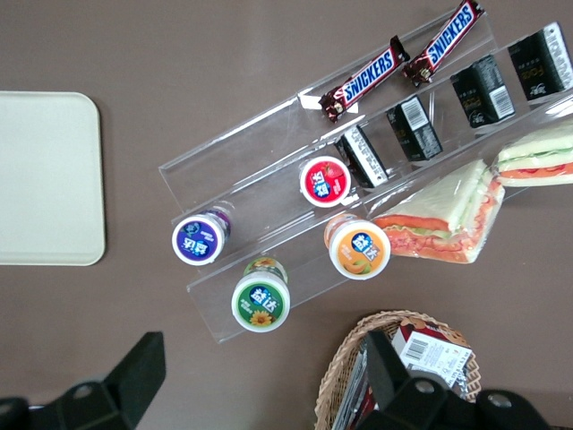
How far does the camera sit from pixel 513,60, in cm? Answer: 42.5 cm
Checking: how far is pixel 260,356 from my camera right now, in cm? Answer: 57.3 cm
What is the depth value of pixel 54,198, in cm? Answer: 53.8 cm
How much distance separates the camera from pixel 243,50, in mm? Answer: 514 mm
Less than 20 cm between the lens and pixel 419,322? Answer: no
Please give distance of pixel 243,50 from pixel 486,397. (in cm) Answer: 53.1 cm
